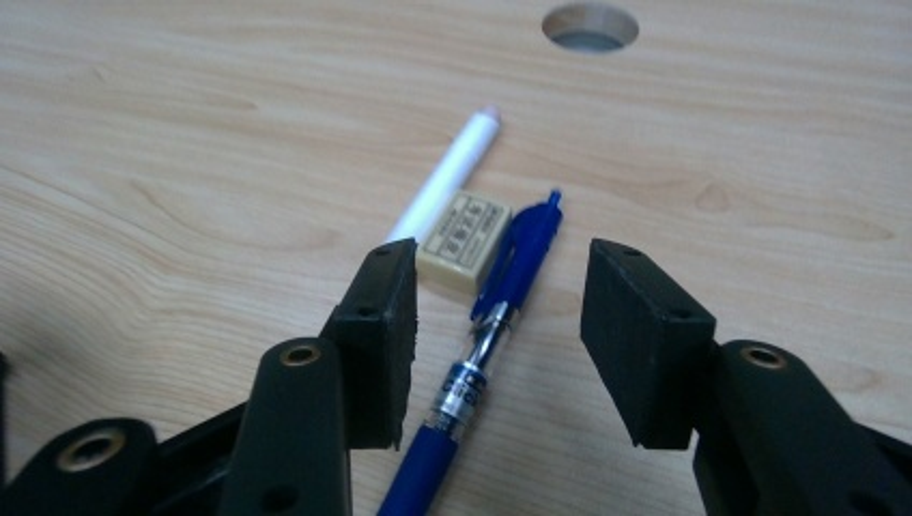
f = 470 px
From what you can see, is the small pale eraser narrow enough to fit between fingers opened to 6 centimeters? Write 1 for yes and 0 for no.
1
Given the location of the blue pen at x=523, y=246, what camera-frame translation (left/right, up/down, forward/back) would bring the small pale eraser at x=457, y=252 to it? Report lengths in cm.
2.2 right, 0.2 up and 0.5 forward
